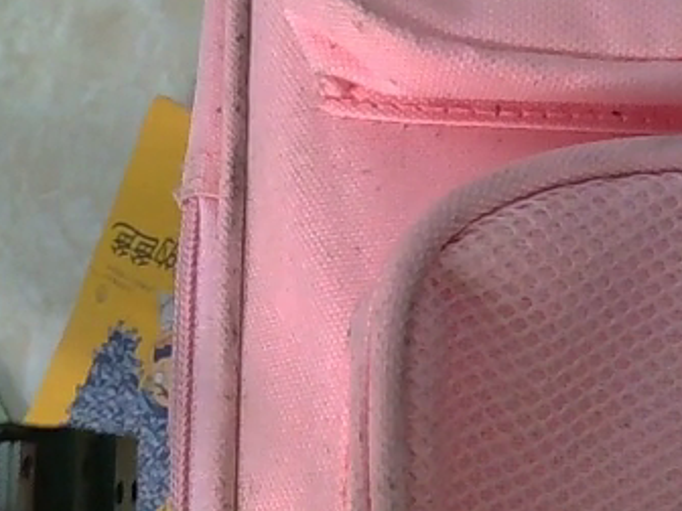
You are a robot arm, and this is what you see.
> Say whether point x=313, y=313 sits closer to the lens than point x=551, y=357 does.
No.
> What distance separates point x=506, y=94 from the camera in inches?
Close to 4.2 inches.
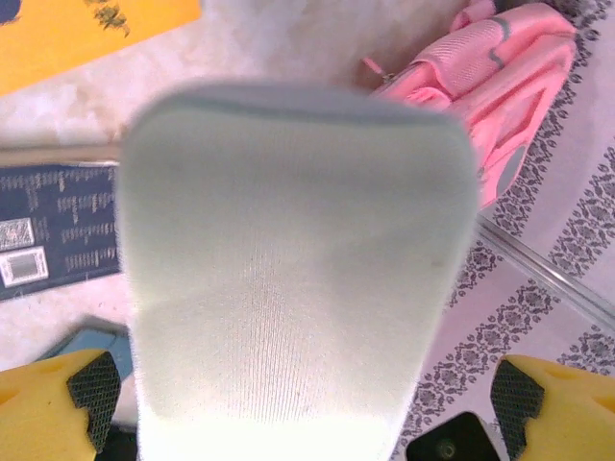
> Say whether point x=504, y=158 sits closer to the lens than point x=573, y=26 does.
No.
> What distance separates point x=396, y=159 from the camera in inches?
Close to 2.4 inches.
